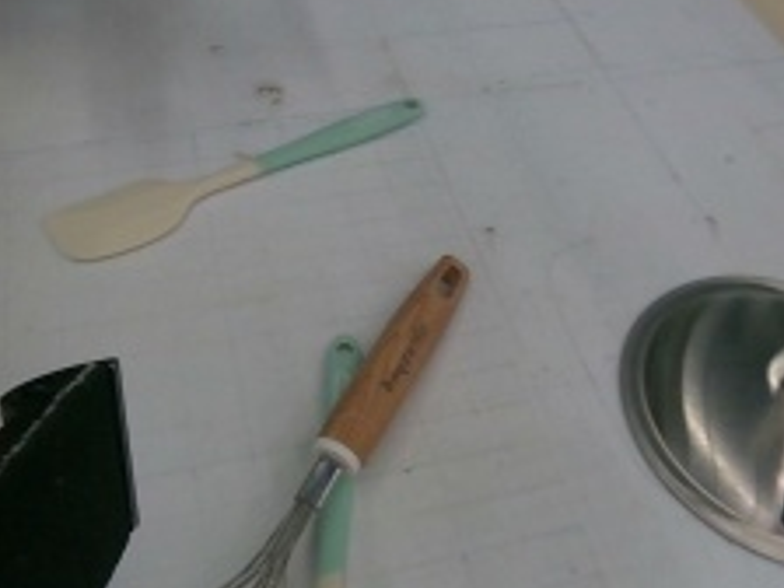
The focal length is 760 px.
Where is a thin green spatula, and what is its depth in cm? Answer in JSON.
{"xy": [124, 218], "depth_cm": 37.1}
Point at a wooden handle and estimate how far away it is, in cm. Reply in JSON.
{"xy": [411, 337], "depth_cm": 31.9}
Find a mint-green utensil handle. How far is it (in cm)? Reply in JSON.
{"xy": [379, 120], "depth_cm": 42.3}
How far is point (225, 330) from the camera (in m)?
0.34
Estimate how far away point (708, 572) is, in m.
0.29
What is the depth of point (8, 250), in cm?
35.9
